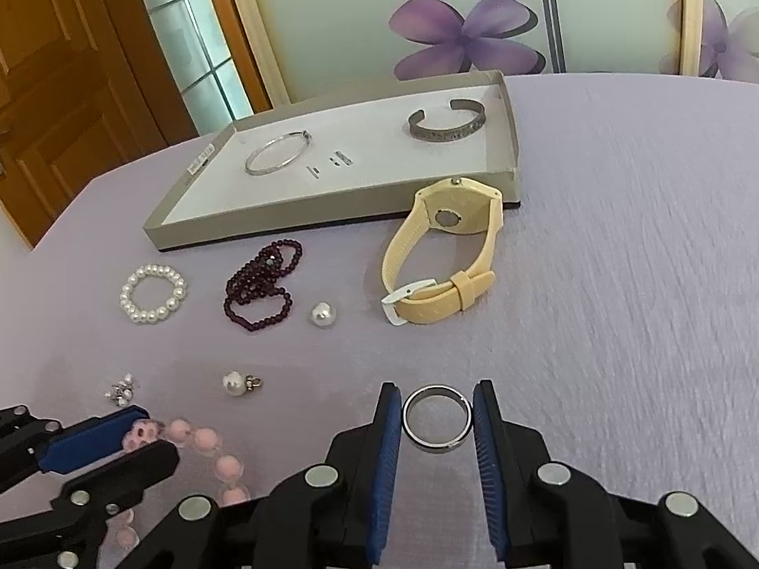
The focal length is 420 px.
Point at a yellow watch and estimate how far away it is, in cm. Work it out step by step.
Pixel: (451, 204)
Edges: (389, 246), (492, 259)
Size in pixels = √((492 - 389)² + (259 - 246)²) = 104 px
Real size ≈ 5.4 cm
Distance = focal length · real size / size in pixels = 420 · 5.4 / 104 = 21.8 cm
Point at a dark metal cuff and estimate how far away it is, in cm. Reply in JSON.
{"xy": [474, 124], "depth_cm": 32.7}
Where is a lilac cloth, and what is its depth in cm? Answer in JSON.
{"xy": [732, 303], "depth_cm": 17.9}
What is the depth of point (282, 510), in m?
0.067
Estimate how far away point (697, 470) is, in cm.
13.2
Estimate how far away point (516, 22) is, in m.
0.641
